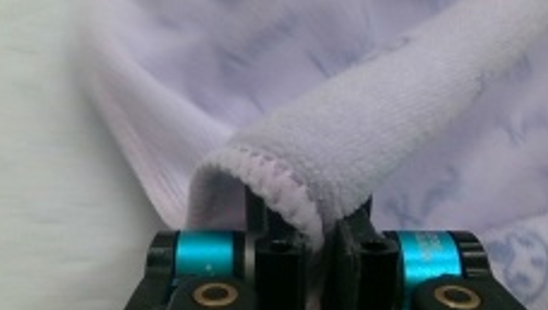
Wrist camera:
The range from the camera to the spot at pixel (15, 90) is 15.7 cm.
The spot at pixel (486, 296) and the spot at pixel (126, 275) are 8.9 cm apart.
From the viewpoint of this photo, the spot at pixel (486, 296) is 7.0 cm away.
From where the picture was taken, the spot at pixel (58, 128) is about 15.2 cm away.
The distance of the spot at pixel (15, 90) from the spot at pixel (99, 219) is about 5.4 cm.
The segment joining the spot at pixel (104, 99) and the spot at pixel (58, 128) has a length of 1.6 cm.
